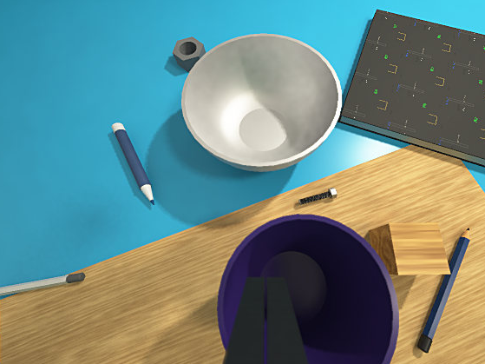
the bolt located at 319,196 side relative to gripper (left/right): right
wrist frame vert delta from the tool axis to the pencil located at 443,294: down 7 cm
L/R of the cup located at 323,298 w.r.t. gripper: right
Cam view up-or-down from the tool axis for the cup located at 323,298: down
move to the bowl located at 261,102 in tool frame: left 0 cm, up 9 cm, forward 19 cm
